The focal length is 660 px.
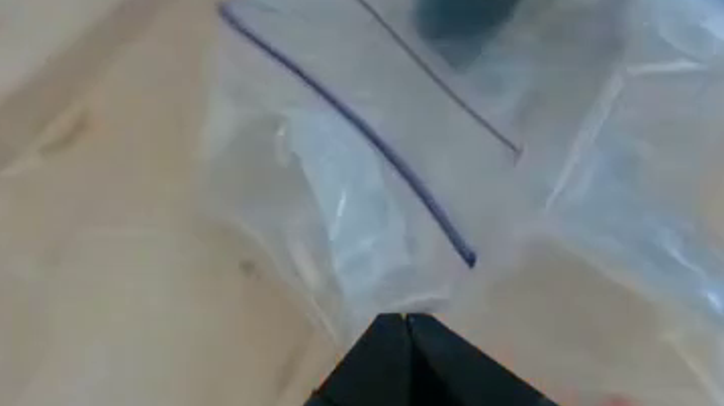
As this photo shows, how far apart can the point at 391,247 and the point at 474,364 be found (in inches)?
3.75

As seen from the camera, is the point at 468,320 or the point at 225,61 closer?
the point at 468,320

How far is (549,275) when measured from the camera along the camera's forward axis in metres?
0.185

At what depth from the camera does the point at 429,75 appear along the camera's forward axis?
21.2cm

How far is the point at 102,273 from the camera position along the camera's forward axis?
0.153 metres

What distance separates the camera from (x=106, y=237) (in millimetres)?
158

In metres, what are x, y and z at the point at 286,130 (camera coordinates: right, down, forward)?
(-0.022, -0.021, 0.188)

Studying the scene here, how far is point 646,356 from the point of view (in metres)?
0.180

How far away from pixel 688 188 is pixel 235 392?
157 mm

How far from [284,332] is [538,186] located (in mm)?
91

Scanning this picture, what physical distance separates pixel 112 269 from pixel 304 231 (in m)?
0.049

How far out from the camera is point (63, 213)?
15.8cm

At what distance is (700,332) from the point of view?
18.8 centimetres

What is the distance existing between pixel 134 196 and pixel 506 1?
0.110 metres

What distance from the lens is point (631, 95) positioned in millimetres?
230

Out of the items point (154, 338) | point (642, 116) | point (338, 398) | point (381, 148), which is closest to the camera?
point (338, 398)

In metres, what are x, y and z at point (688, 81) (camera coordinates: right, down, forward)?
(0.116, -0.043, 0.242)

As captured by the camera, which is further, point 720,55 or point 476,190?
point 720,55

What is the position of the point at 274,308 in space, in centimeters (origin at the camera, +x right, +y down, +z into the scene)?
(-2.2, 2.6, 16.0)

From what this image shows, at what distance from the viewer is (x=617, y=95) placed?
0.229 m

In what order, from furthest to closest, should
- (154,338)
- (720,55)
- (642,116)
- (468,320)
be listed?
1. (720,55)
2. (642,116)
3. (468,320)
4. (154,338)

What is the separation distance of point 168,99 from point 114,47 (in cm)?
2.4

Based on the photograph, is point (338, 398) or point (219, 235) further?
point (219, 235)
